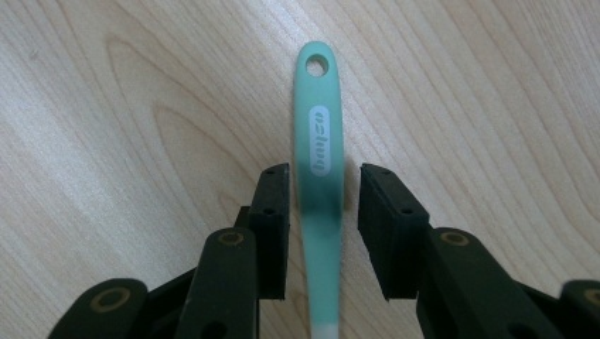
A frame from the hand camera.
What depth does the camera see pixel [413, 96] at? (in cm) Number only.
11.6
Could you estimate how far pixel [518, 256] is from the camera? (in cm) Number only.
12.7
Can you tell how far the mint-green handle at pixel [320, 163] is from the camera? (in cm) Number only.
9.3
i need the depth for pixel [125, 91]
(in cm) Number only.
10.9
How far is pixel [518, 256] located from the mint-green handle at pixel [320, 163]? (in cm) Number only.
9.9
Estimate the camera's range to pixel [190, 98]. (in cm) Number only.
11.1
